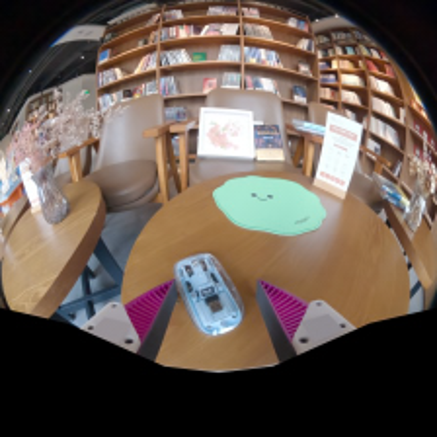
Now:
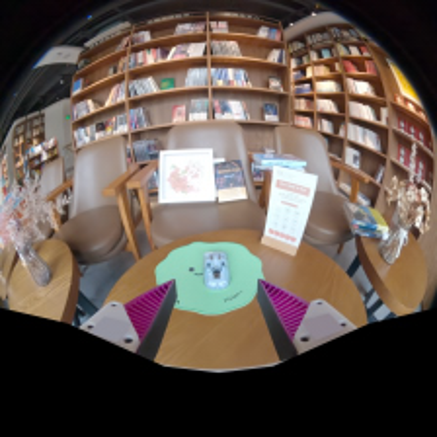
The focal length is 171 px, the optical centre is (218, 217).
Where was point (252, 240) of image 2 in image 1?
[305, 182]
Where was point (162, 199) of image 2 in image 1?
[201, 152]
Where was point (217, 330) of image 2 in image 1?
[294, 249]
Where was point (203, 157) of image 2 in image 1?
[243, 117]
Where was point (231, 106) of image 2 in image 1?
[262, 83]
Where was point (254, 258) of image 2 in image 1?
[311, 194]
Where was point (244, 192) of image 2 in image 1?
[281, 154]
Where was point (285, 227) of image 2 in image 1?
[336, 170]
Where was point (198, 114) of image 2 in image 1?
[230, 86]
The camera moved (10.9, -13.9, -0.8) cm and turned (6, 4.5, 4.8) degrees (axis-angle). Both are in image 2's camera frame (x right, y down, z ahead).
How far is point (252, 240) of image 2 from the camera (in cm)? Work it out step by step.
Match in image 1: (305, 182)
Lens distortion: too large to triangulate
Estimated depth ≈ 47.5 cm
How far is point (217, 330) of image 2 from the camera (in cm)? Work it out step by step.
Match in image 1: (294, 249)
Lens distortion: too large to triangulate
Estimated depth ≈ 26.4 cm
